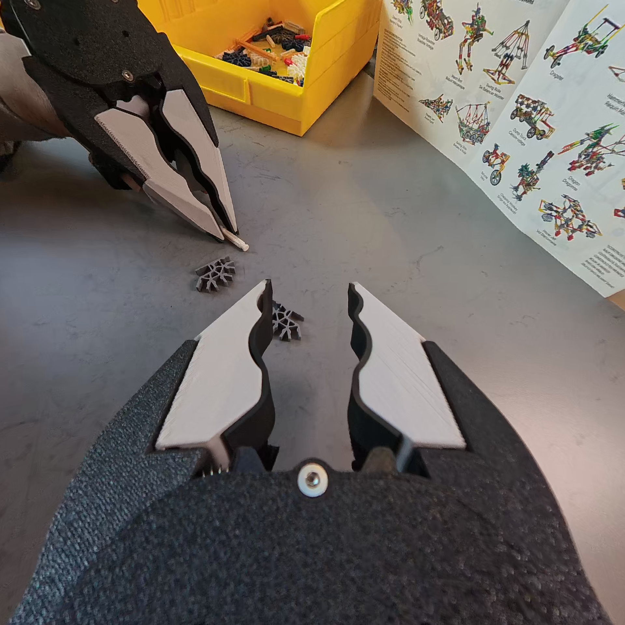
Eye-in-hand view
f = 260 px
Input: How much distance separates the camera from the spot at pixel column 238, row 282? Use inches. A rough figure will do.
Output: 8 in
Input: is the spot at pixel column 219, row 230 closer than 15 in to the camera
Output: yep
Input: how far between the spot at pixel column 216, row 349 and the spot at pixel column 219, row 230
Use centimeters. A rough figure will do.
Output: 15 cm
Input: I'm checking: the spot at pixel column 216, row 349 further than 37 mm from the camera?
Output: yep
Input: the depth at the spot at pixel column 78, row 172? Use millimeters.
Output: 248 mm
